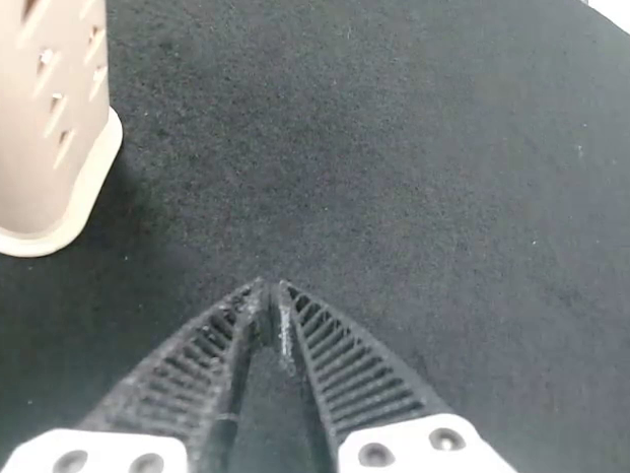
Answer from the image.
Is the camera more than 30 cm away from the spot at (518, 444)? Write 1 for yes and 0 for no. 0
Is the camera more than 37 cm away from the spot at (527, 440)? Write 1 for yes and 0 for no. 0
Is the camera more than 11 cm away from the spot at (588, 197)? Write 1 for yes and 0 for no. 1
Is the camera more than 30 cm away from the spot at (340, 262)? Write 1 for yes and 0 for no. 0
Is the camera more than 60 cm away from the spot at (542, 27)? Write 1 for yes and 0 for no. 0
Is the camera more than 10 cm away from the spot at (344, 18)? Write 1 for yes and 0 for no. 1
